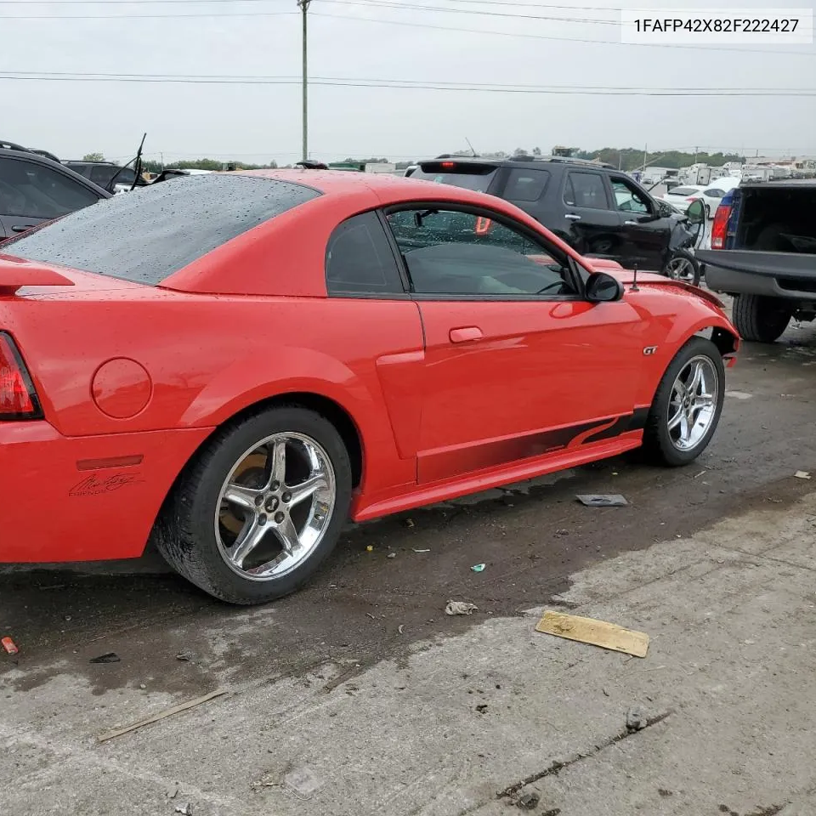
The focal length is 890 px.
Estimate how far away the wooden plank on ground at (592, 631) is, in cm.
308.0
